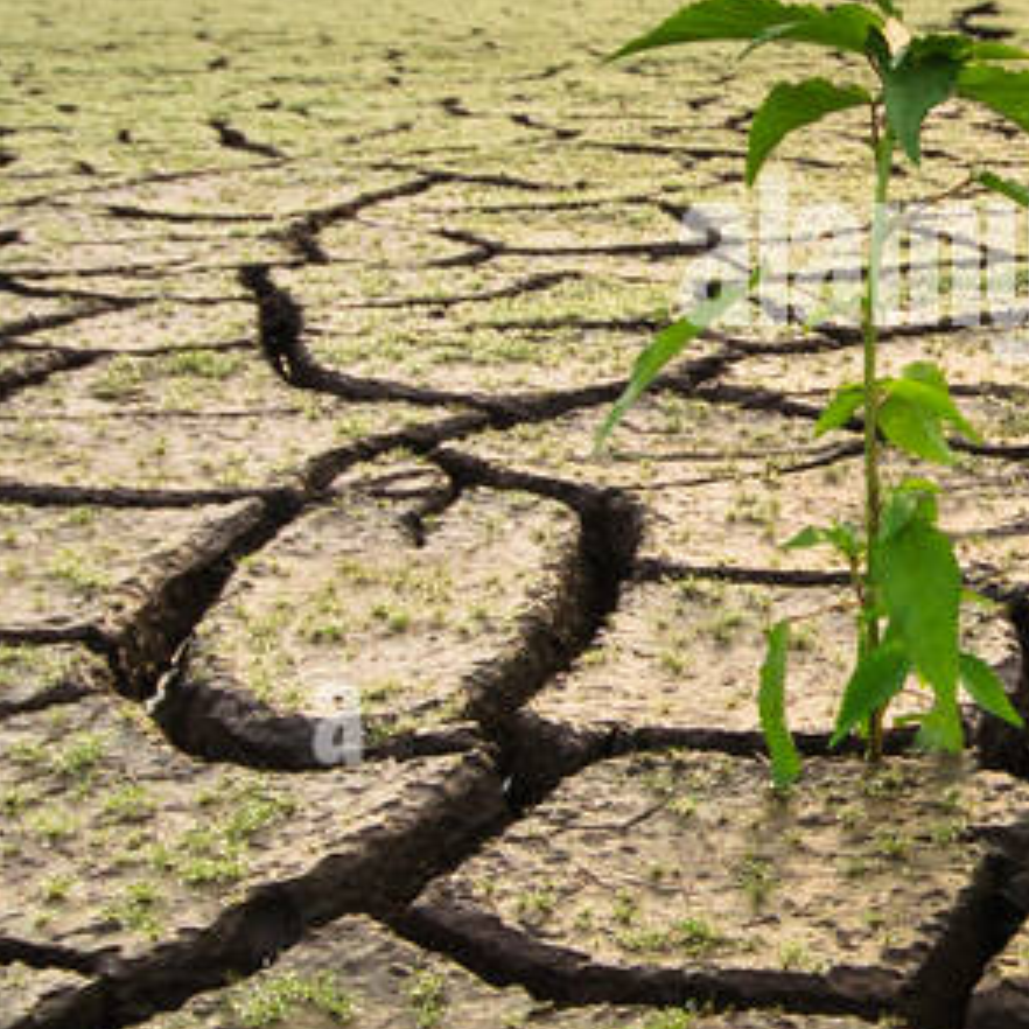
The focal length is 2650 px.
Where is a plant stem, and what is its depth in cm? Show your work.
Location: (873, 411)
Edge pixels: (873, 757), (883, 113)
Size in the image = sqrt((883 - 873)^2 + (757 - 113)^2) = 644 px
Physical size ≈ 22.6 cm
Depth = focal length * physical size / size in the image = 2650 * 22.6 / 644 = 93.0 cm
